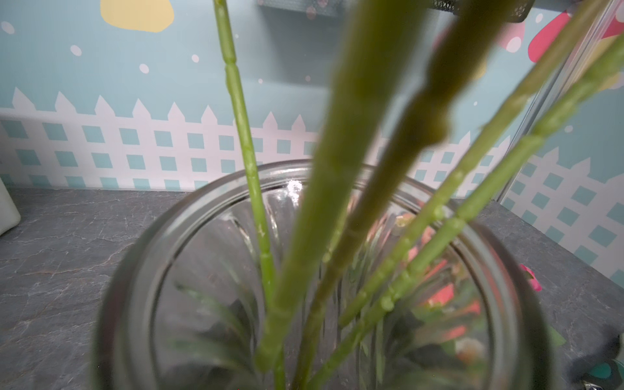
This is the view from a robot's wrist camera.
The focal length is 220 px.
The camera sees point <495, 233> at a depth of 47 cm.
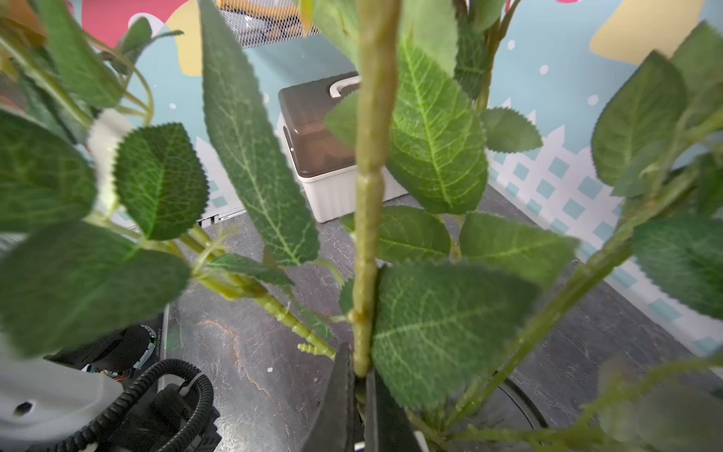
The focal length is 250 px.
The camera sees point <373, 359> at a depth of 8 cm.
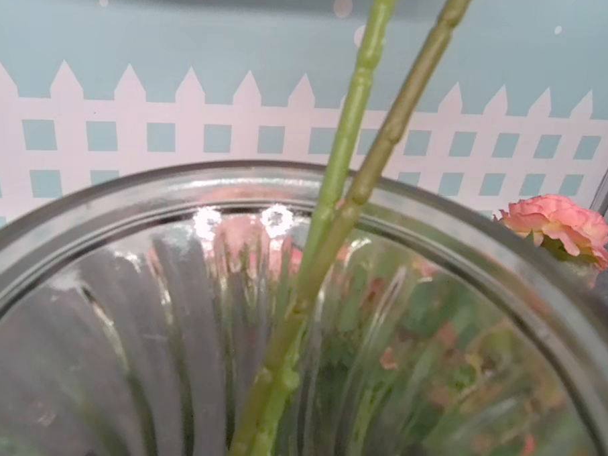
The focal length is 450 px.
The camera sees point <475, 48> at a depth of 53 cm.
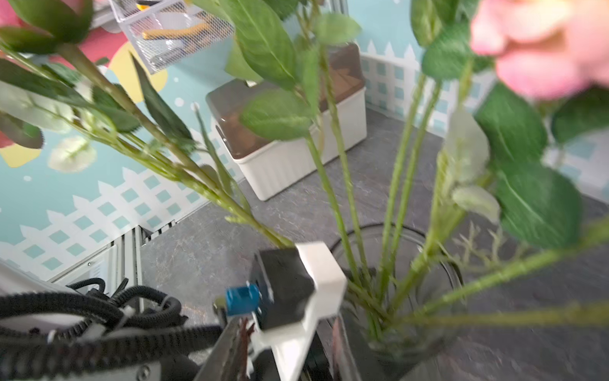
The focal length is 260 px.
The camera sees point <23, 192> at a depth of 51 cm.
